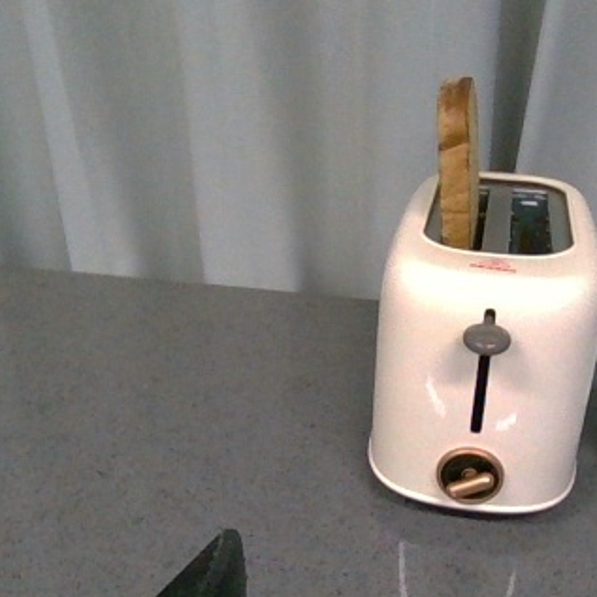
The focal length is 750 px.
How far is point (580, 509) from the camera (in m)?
0.481
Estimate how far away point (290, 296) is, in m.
0.767
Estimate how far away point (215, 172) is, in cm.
70.9
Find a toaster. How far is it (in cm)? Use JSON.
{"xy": [488, 326], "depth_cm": 37.5}
